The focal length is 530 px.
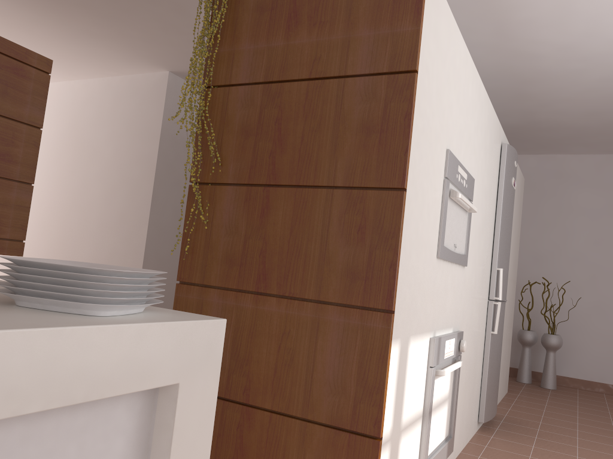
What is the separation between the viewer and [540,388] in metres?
5.30

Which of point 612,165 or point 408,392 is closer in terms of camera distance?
point 408,392

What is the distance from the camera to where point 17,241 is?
309 cm

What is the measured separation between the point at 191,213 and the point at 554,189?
499 cm

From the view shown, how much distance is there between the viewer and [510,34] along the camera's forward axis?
3.29 metres

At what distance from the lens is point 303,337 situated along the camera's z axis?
6.01ft

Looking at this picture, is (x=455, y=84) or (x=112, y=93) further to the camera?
(x=112, y=93)

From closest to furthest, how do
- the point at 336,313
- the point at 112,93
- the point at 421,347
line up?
the point at 336,313 → the point at 421,347 → the point at 112,93

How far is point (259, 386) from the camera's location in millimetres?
1888

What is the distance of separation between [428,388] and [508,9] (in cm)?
218

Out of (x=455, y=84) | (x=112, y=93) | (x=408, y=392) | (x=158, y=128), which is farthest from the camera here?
(x=112, y=93)

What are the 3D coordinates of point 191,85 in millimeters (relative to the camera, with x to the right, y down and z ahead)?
(-459, -576, 2114)

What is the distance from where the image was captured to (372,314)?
68.2 inches

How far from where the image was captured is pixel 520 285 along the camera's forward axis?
19.4 feet

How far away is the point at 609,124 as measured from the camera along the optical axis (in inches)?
186

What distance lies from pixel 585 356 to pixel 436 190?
4.45m

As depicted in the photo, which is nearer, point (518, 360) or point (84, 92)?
point (84, 92)

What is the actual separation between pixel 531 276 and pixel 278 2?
15.8 ft

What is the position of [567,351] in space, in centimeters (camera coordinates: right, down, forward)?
(276, 129, 563)

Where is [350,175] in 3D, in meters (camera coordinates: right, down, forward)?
(0.15, -0.19, 1.83)

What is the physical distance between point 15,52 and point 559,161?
209 inches

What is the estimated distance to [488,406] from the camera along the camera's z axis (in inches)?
136

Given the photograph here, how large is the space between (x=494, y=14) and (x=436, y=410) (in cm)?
224
